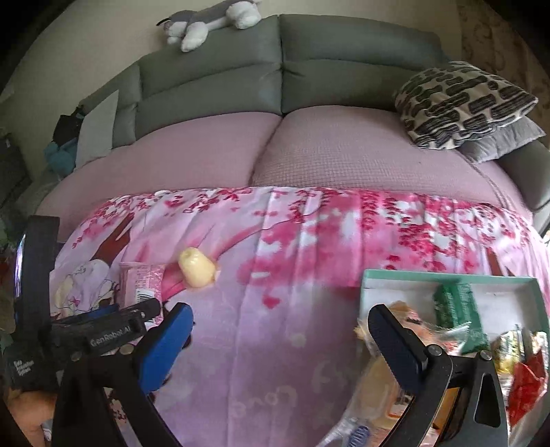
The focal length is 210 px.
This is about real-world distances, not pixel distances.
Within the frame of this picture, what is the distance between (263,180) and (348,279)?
25.3 centimetres

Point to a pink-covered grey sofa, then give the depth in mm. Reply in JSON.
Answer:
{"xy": [343, 79], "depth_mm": 595}

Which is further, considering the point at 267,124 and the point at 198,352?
the point at 267,124

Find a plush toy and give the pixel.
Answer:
[209,20]

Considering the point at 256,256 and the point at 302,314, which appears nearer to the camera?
the point at 302,314

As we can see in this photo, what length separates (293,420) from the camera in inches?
4.75

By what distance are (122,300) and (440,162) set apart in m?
0.578

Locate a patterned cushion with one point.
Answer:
(457, 102)

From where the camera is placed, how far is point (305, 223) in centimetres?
25.6

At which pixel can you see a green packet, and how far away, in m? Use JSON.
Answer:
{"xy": [453, 305], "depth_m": 0.137}

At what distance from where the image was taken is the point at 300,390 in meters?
0.138

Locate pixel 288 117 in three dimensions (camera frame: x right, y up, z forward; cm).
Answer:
(3.4, 43.7, 65.0)

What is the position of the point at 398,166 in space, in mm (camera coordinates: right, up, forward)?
(218, 138, 325)

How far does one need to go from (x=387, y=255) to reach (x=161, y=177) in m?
0.476

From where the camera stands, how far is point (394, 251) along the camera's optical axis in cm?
21.1

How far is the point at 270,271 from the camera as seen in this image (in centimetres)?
21.6

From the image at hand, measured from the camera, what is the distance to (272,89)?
2.260 feet

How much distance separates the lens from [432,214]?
242 mm

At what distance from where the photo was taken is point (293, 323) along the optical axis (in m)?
0.177

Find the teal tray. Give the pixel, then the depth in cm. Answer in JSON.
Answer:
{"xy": [395, 275], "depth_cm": 17.1}

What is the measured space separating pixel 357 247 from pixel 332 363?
0.409 feet

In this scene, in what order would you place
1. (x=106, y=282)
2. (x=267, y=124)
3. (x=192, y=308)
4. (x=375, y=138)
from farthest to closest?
(x=267, y=124), (x=375, y=138), (x=106, y=282), (x=192, y=308)
